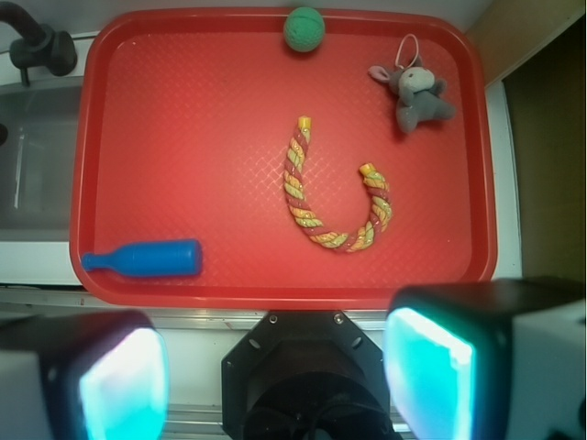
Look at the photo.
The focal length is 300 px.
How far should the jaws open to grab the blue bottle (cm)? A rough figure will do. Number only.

3

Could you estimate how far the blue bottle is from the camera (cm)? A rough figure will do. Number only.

26

